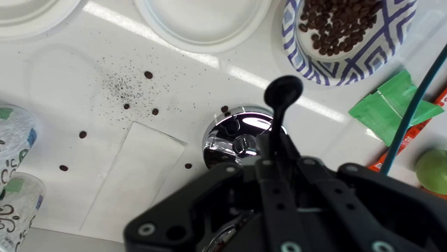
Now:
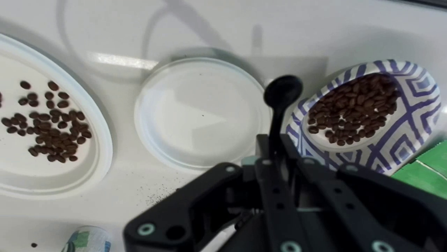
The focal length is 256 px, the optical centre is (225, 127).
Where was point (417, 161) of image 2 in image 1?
[378, 91]
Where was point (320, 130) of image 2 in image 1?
[308, 29]
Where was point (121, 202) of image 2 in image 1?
[70, 75]
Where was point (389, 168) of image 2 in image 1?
[363, 75]
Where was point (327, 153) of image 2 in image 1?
[309, 57]
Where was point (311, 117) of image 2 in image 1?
[304, 11]
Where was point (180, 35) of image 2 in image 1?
out of view
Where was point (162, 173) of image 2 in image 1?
[135, 43]
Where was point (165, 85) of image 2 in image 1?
out of view
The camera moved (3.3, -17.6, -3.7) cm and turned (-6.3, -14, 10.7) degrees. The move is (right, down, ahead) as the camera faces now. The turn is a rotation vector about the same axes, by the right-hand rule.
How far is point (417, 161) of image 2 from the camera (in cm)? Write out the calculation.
In image 1: (378, 91)
Lens distortion: small
Without the rotation = (378, 91) rotated by (6.3, 14, -10.7) degrees = (471, 9)
Shift in y = 9 - 161 = -152 px
Pixels from centre = 9 - 127 = -118 px
Depth = (focal length * move down - pixels from centre * move ahead) / shift = (256 * (-17.6) - (-118) * (-3.7)) / (-152) = (-4505.6 - 436.6) / (-152) = -4942.2 / (-152) = 32.5 cm
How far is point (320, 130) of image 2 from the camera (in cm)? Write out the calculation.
In image 1: (308, 29)
Lens distortion: small
Without the rotation = (308, 29) rotated by (6.3, 14, -10.7) degrees = (365, -41)
Shift in y = -41 - 130 = -171 px
Pixels from centre = -41 - 127 = -168 px
Depth = (focal length * move down - pixels from centre * move ahead) / shift = (256 * (-17.6) - (-168) * (-3.7)) / (-171) = (-4505.6 - 621.6) / (-171) = -5127.2 / (-171) = 30.0 cm
